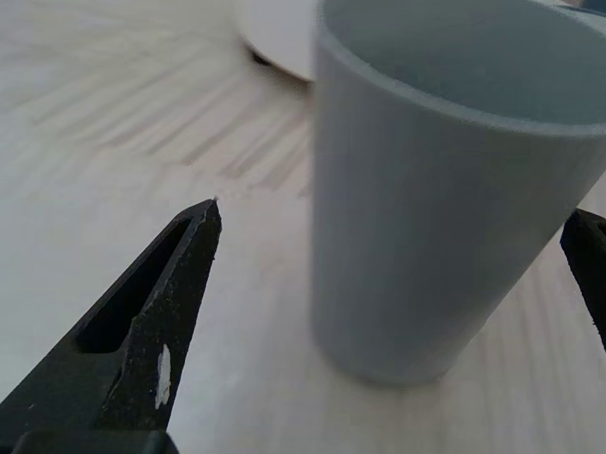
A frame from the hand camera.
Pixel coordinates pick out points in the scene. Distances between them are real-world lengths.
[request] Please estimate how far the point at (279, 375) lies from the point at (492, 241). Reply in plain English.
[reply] About 97 millimeters, straight-line.
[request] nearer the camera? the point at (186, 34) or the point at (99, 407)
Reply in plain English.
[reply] That would be the point at (99, 407).
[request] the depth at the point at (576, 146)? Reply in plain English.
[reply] It's 82 millimeters away.
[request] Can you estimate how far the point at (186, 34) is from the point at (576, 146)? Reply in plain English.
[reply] Best guess: 343 millimeters.
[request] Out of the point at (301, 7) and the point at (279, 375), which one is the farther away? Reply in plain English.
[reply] The farther one is the point at (301, 7).
